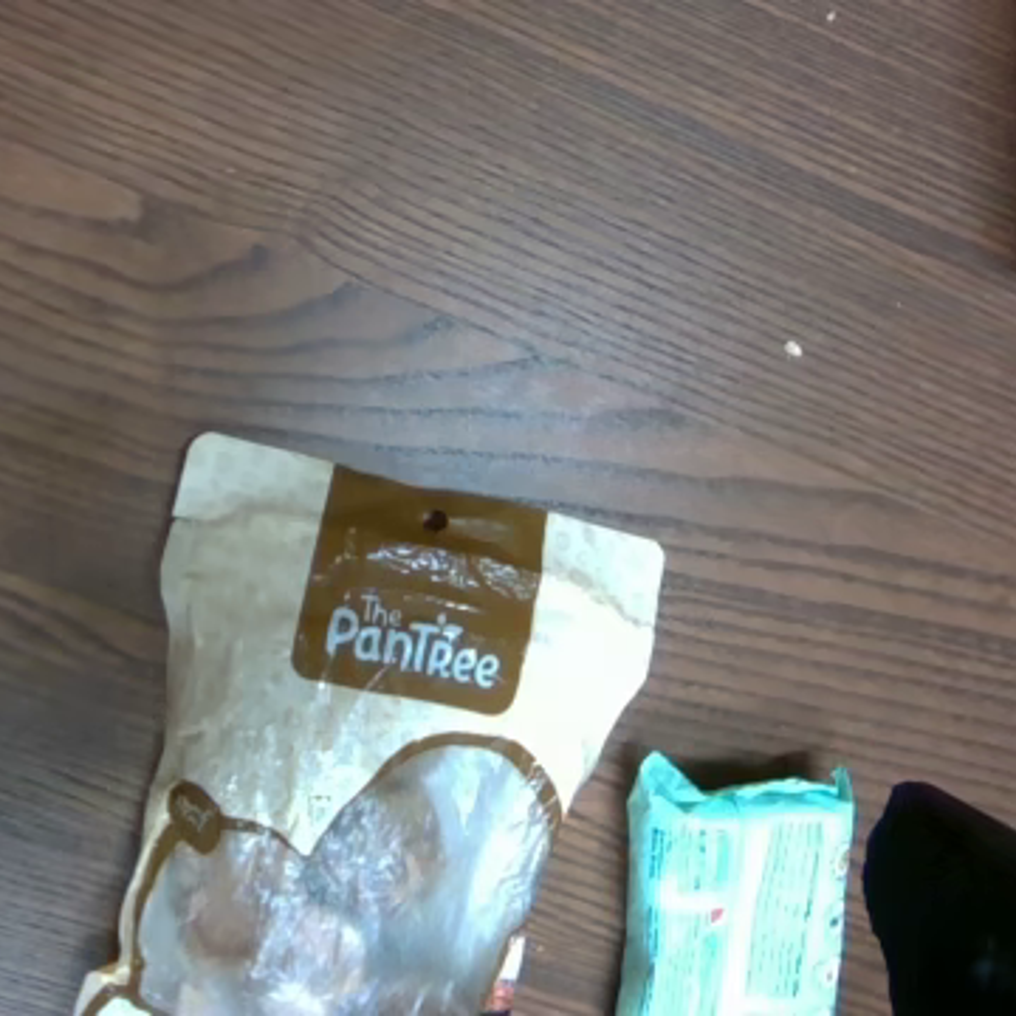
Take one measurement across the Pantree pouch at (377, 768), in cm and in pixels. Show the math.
Real span: about 12.6 cm
Opposite edges: (168, 728), (564, 804)
Span in the image = sqrt((564 - 168)^2 + (804 - 728)^2) = 403 px
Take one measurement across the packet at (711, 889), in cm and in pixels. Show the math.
Real span: about 6.8 cm
Opposite edges: (630, 884), (841, 898)
Span in the image = sqrt((841 - 630)^2 + (898 - 884)^2) = 211 px
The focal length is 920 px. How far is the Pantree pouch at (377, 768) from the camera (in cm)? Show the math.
Depth = focal length * real span / span in the image = 920 * 12.6 / 403 = 28.8 cm
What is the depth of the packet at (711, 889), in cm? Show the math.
Depth = focal length * real span / span in the image = 920 * 6.8 / 211 = 29.6 cm
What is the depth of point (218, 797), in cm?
26.5
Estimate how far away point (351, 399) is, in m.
0.293
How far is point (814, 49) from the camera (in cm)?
30.5
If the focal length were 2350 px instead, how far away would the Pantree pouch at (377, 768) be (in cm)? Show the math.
Depth = focal length * real span / span in the image = 2350 * 12.6 / 403 = 73.5 cm
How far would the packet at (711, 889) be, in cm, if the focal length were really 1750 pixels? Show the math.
Depth = focal length * real span / span in the image = 1750 * 6.8 / 211 = 56.4 cm
